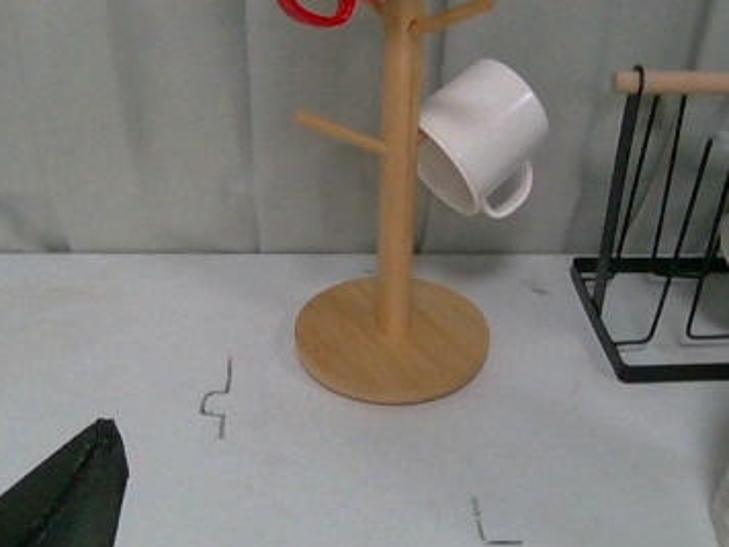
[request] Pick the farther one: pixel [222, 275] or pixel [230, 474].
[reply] Of the pair pixel [222, 275] and pixel [230, 474], the one farther out is pixel [222, 275].
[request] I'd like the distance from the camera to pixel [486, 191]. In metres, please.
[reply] From the viewpoint of this photo, pixel [486, 191] is 0.472 m away.
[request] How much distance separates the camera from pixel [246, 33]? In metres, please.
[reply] The range from the camera to pixel [246, 33] is 0.510 m.
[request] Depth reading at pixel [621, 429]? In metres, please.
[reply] In camera coordinates, pixel [621, 429] has a depth of 0.476 m.
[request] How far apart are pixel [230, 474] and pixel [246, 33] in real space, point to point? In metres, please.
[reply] Measured point to point, pixel [230, 474] and pixel [246, 33] are 0.267 m apart.
